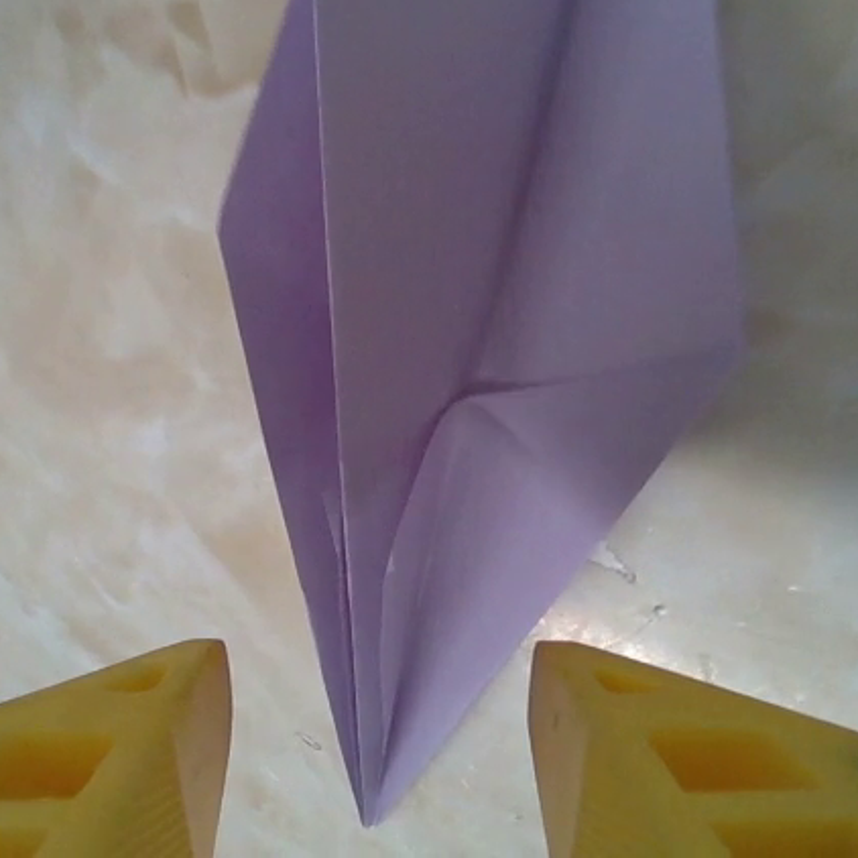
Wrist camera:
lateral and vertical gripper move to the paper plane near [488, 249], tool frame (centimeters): right: 2, up: 3
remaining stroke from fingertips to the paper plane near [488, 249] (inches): 3
